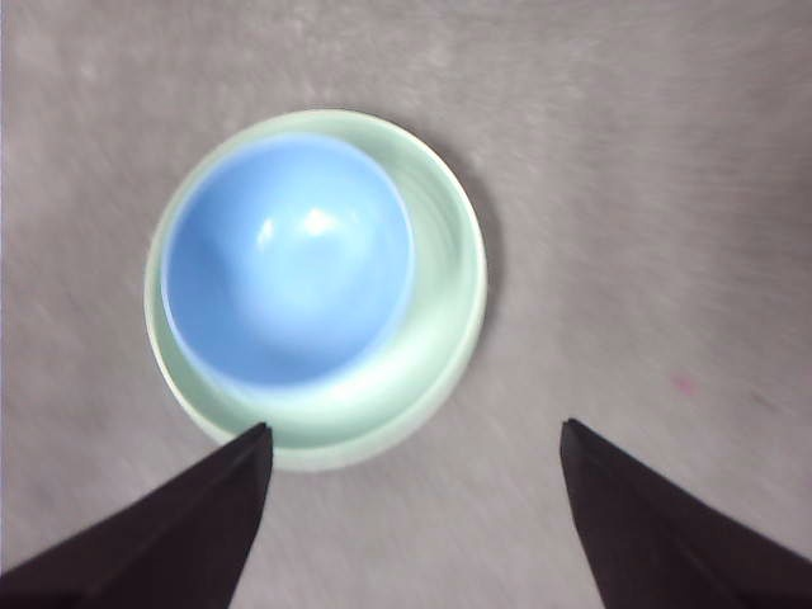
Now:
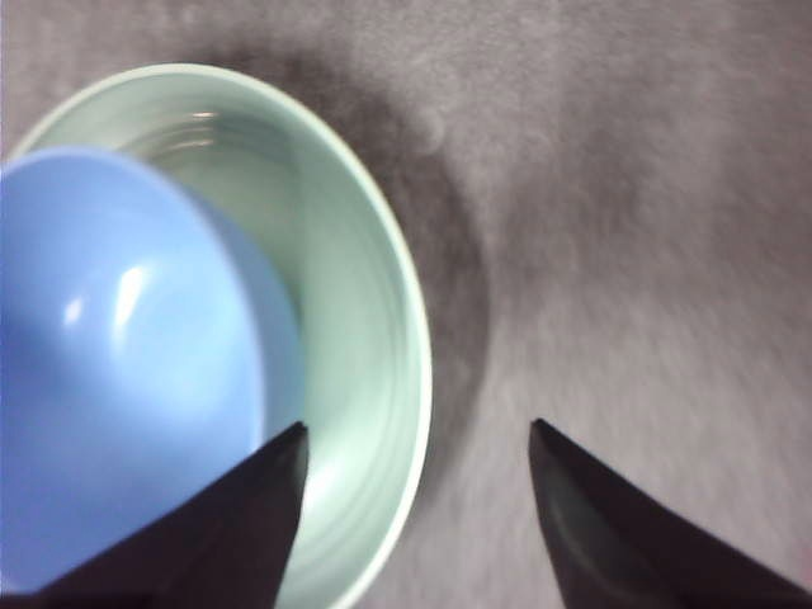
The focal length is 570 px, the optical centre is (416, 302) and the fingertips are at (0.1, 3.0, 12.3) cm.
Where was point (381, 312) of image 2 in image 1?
[442, 252]
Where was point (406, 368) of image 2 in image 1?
[458, 287]
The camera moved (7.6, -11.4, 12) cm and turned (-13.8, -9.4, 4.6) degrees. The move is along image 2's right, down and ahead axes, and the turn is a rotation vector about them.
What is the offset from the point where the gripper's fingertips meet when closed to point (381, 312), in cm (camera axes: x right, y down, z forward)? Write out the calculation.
Match in image 1: (442, 252)
Lens distortion: small
Without the rotation = (442, 252) rotated by (13.8, 9.4, -4.6) degrees = (531, 99)
Disparity in y = 99 − 312 = -213 px
Pixels from centre = 99 − 302 = -203 px
Depth = (focal length × move down − pixels from centre × move ahead) ÷ disparity = (570 × (-11.4) − (-203) × 12) ÷ (-213) = (-6498 − (-2436)) ÷ (-213) = -4062 ÷ (-213) = 19.1 cm
Right of the camera = (x − centre x) × depth ÷ focal length = (381 − 416) × 19.1 ÷ 570 = -1.2 cm
Down from the camera = (y − centre y) × depth ÷ focal length = (312 − 302) × 19.1 ÷ 570 = 0.3 cm
Offset = (right, down, depth) − fingertips = (-1.2, 0.3, 19.1) − (0.1, 3.0, 12.3) = (-1.3, -2.7, 6.8) cm
Would closing now pinch that exact spot? no
